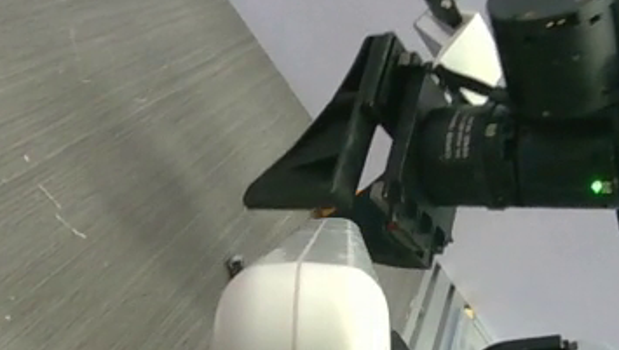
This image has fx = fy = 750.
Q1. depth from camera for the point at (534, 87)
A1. 34.4 centimeters

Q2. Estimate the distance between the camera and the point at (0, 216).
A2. 39.0 centimeters

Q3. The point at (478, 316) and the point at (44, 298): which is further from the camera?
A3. The point at (478, 316)

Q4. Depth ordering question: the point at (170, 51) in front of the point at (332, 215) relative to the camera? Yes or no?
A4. No

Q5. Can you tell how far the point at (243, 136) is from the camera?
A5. 64.0 centimeters

